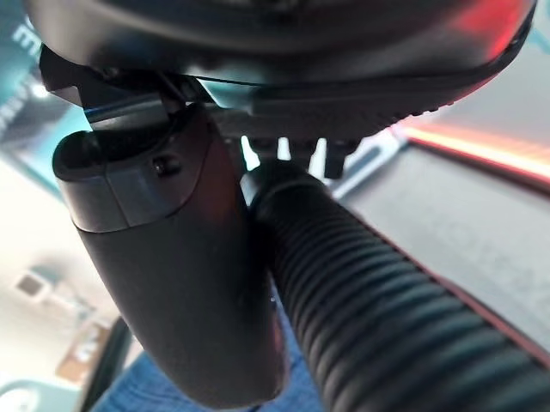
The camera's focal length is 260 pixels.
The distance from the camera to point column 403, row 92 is 5.5 centimeters.
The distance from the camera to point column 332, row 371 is 4.0 centimeters.
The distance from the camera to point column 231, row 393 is 7.6 centimeters.
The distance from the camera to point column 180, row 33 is 4.1 centimeters.
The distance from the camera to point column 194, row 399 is 7.5 centimeters.
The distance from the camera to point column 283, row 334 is 8.4 centimeters.
